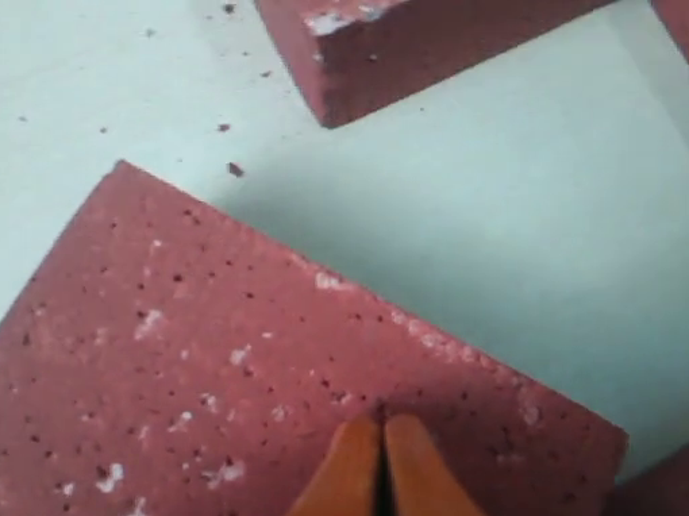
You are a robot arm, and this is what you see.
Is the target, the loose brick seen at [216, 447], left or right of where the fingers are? left
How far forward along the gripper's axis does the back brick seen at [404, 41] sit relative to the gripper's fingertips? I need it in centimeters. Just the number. 7.5
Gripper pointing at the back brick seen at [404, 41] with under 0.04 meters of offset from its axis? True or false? false
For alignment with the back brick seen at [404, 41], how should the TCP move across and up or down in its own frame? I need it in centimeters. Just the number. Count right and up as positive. 0.6, 7.3
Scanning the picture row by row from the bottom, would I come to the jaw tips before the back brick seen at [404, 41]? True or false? true
